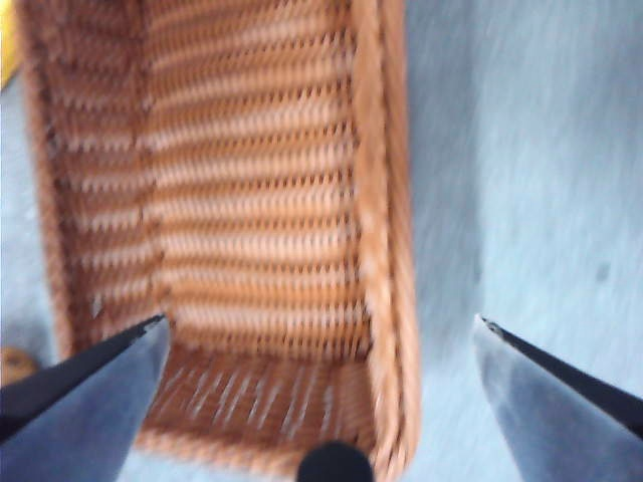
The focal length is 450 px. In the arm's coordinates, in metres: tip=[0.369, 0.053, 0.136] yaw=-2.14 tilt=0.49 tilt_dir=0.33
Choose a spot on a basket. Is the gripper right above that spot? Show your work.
Basket: at (252, 222)
Going straight down, the gripper lands at: (389, 305)
Error right in the image ≈ -0.094 m
Error up in the image ≈ 0.029 m
Image right, in the arm's axes = (cos(yaw), sin(yaw)) = (cos(-2.14), sin(-2.14)) = (-0.539, -0.842)
Image up, in the arm's axes = (-sin(yaw), cos(yaw)) = (0.842, -0.539)
Move = error right × image right + error up × image up = -0.094 × (-0.539, -0.842) + 0.029 × (0.842, -0.539) = (0.075, 0.064) m
Goal = tip + move = (0.369, 0.053) + (0.075, 0.064) = (0.444, 0.117) m
Distance to move = √(0.075² + 0.064²) = 0.099 m
Lined up (within 0.02 m)? 0.099 ≥ 0.02, so no
